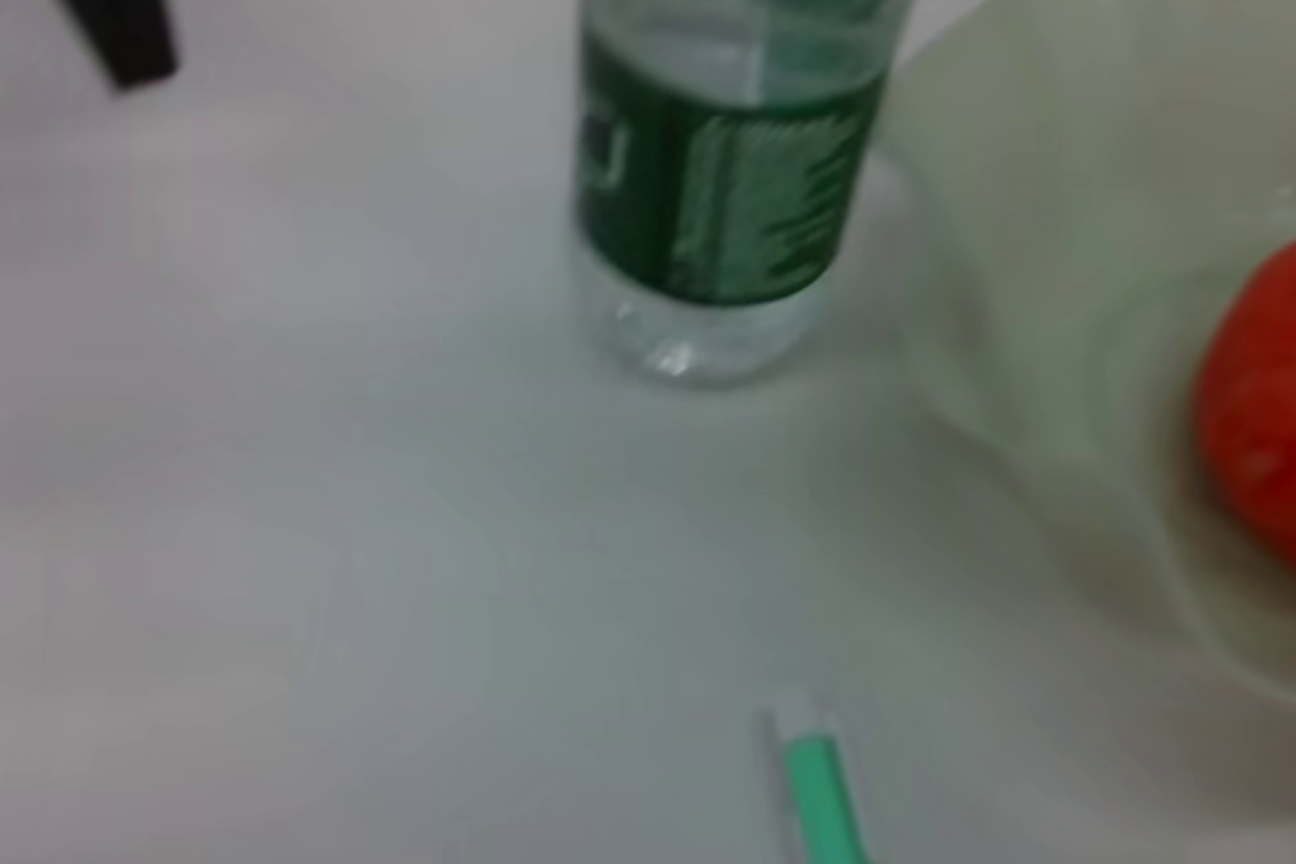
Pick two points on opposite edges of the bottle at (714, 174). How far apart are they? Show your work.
Physical span: about 5.4 cm
Opposite edges: (580, 170), (856, 179)
Span in pixels = sqrt((856 - 580)^2 + (179 - 170)^2) = 276 px
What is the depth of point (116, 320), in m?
0.289
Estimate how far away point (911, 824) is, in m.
0.256
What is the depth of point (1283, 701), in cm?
27.6
